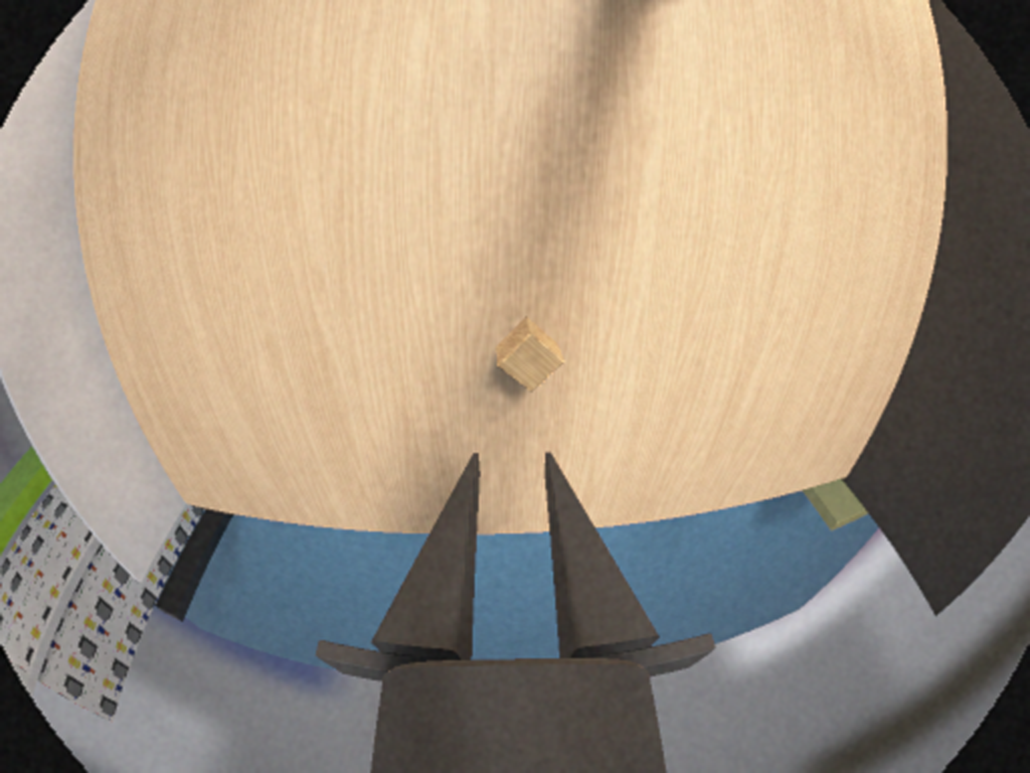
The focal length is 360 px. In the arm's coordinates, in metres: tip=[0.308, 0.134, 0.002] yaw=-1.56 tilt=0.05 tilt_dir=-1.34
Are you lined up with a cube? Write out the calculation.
Cube: pixel (528, 355)
Going straight down, the gripper lands at: (504, 366)
Gap right in the image: about 0.016 m
Gap up in the image: about 0.008 m
Image right, in the arm's axes = (cos(yaw), sin(yaw)) = (cos(-1.56), sin(-1.56)) = (0.011, -1.000)
Image up, in the arm's axes = (-sin(yaw), cos(yaw)) = (1.000, 0.011)
Move = gap right * image right + gap up * image up = 0.016 * (0.011, -1.000) + 0.008 * (1.000, 0.011) = (0.008, -0.016) m
Goal = tip + move = (0.308, 0.134) + (0.008, -0.016) = (0.316, 0.118) m
Distance to move = sqrt(0.008^2 + (-0.016)^2) = 0.018 m
Lined up (within 0.02 m)? 0.018 < 0.02, so yes
